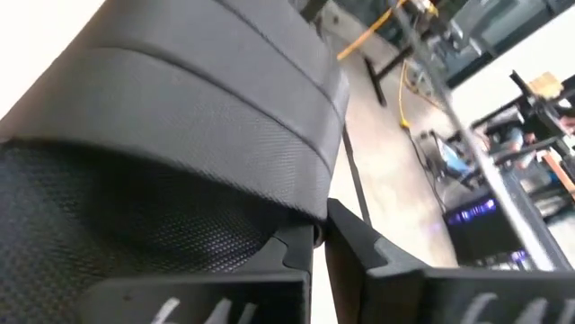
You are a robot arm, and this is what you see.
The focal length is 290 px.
The camera's distance to the surface at (351, 310) comes out to 0.2 feet.
From the lens, the surface at (344, 22) is about 12.1 feet away.
Between the surface at (420, 175) and the surface at (369, 177), the one that lies farther from the camera is the surface at (420, 175).
The surface at (372, 211) has a depth from the camera of 6.6 feet.
Straight-line distance, the surface at (351, 310) to the surface at (420, 175): 9.7 feet.
Checking the surface at (540, 114) against the surface at (547, 31), the farther from the camera turns out to be the surface at (547, 31).
A string stretched from the surface at (540, 114) to the surface at (344, 22) would measure 7.7 feet.
